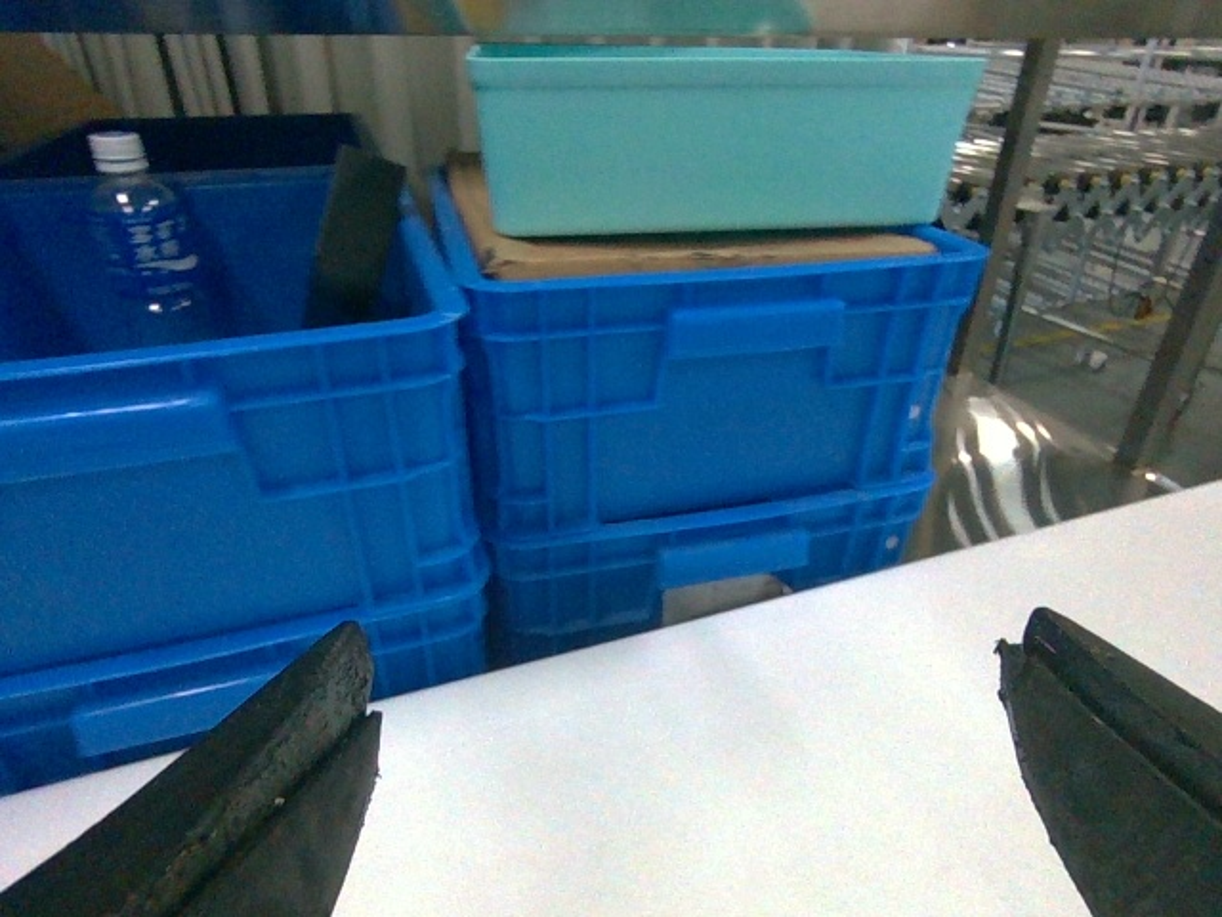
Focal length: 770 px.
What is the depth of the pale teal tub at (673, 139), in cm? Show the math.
True span ~ 29.3 cm
Opposite edges: (482, 139), (957, 139)
Apparent span = 957 - 482 = 475 px
Distance = focal length * true span / apparent span = 770 * 29.3 / 475 = 47.5 cm
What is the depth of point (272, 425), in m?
0.335
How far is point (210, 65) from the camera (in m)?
1.448
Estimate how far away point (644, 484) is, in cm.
46.4
